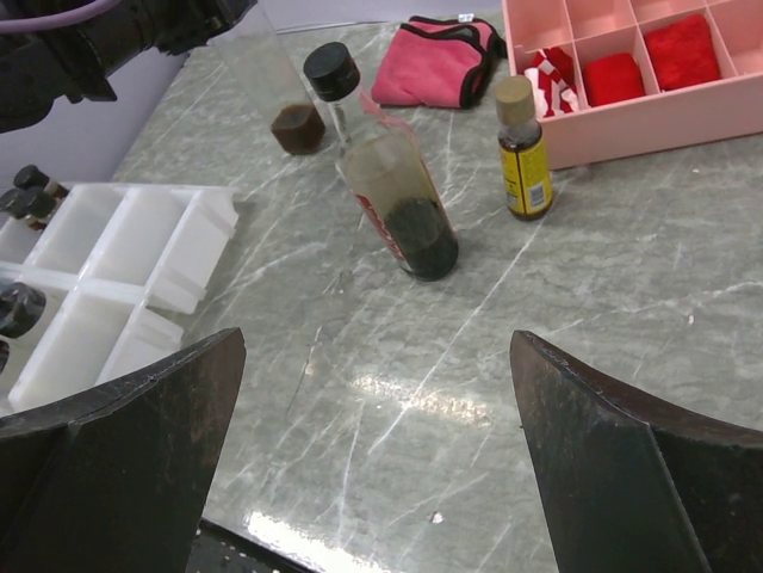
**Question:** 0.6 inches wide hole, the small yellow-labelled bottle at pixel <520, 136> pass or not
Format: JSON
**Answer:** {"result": false}

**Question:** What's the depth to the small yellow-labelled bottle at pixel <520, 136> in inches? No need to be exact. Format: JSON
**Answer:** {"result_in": 15}

